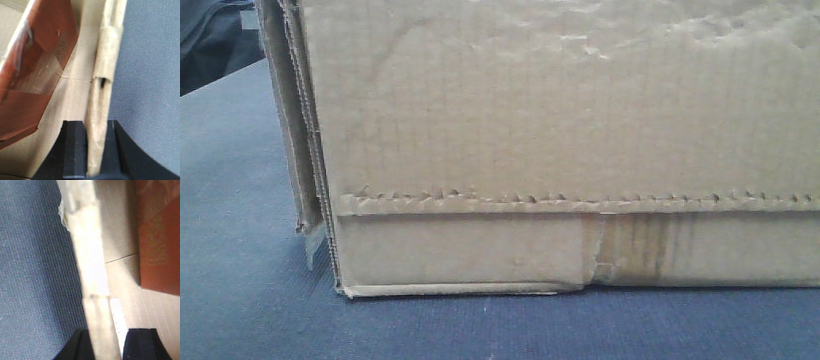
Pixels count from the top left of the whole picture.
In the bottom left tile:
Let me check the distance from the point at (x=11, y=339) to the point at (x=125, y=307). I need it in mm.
Approximately 117mm.
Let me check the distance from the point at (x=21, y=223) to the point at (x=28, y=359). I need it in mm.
Approximately 136mm.
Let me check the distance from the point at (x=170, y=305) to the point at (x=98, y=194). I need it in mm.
Approximately 136mm.
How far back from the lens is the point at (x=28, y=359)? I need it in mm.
The camera is 267mm from the point at (x=28, y=359).
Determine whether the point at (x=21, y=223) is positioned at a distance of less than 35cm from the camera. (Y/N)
Y
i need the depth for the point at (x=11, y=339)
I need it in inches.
10.5in, roughly.
